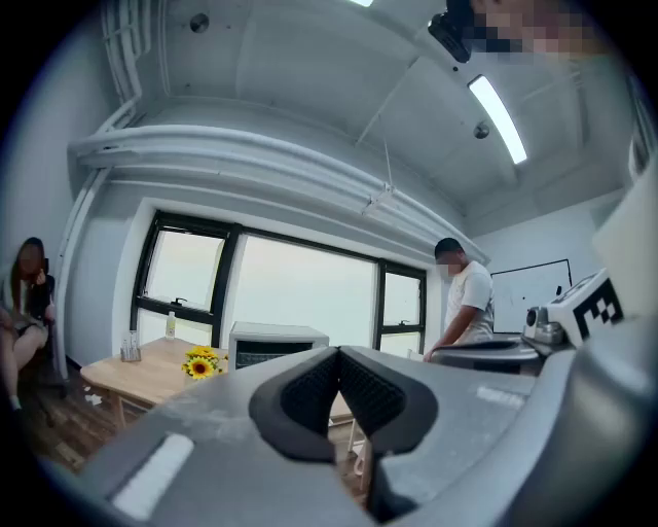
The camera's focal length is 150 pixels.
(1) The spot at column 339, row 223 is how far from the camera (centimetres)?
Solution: Depth: 147.4 centimetres.
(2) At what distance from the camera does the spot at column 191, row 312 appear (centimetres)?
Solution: 107.6 centimetres or so.
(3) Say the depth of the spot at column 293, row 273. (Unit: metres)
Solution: Somewhere near 1.540 metres.
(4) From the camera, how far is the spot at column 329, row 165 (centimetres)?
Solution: About 90.0 centimetres from the camera.
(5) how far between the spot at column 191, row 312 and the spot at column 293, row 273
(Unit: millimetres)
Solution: Looks like 1036 millimetres.
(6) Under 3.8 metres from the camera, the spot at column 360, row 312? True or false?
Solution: True.
